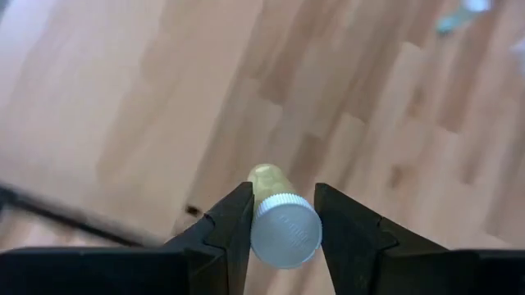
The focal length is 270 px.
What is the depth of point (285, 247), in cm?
9.1
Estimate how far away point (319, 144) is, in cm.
38.4
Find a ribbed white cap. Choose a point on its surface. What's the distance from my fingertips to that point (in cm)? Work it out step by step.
Where the fingertips would meet: at (288, 196), depth ≈ 11.0 cm
Ribbed white cap: at (285, 232), depth ≈ 8.9 cm
Forward = object depth − fingertip depth = 8.9 − 11.0 = -2.1 cm
Right of the fingertips ≈ -0.3 cm
Down from the fingertips ≈ 0.9 cm
Total distance = √(forward² + right² + down²) = √((-2.1)² + (-0.3)² + 0.9²) = 2.3 cm
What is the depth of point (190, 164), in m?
0.222
